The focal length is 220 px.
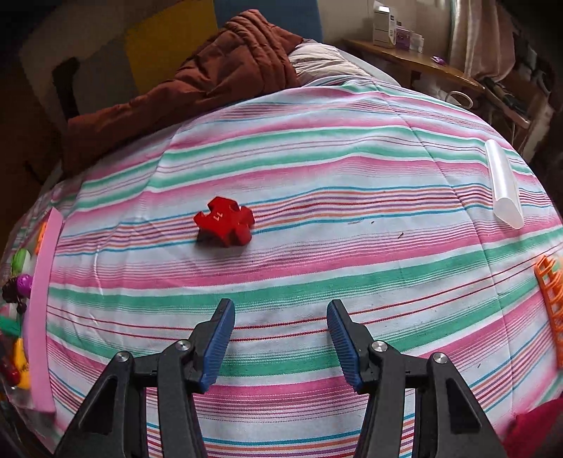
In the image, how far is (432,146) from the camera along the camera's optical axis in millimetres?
199

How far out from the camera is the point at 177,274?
152mm

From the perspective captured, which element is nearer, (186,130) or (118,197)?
(118,197)

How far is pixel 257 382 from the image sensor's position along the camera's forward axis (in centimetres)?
11.0

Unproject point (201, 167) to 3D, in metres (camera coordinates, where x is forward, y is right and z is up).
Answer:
(0.211, -0.085, 0.085)

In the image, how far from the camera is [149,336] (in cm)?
12.8

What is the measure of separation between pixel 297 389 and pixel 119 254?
0.191 meters

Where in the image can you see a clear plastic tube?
(505, 190)

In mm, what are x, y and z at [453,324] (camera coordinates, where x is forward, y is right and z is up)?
(107, 120, -54)

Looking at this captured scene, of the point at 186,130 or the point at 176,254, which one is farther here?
the point at 186,130

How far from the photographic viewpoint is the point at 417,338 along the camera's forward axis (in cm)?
10.9

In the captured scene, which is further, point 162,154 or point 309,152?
point 162,154

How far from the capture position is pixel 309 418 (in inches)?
3.72

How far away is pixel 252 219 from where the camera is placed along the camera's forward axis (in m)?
0.161

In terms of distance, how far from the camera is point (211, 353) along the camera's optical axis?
0.248ft

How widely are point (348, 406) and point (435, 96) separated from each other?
96.2cm

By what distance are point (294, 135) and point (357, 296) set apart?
183mm

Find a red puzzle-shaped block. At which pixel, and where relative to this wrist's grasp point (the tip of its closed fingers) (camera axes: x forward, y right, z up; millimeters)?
(225, 225), offset (23, -41, 51)

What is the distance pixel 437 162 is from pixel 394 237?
0.444 ft
